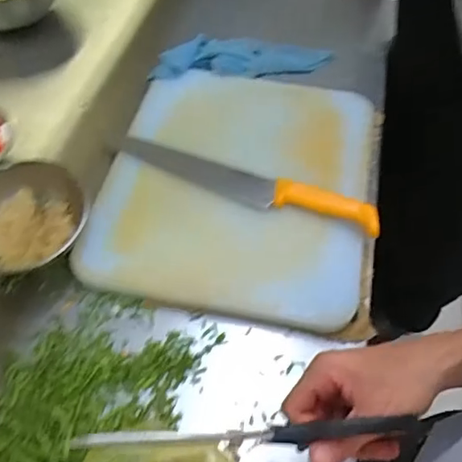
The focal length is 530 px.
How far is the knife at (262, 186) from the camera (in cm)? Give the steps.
Edge pixels: (119, 152), (379, 222)
Physical span across the view: about 35.1 cm
Apparent span = sqrt((379 - 119)^2 + (222 - 152)^2) = 269 px
Distance from the camera = focal length * physical span / apparent span = 530 * 35.1 / 269 = 69.2 cm
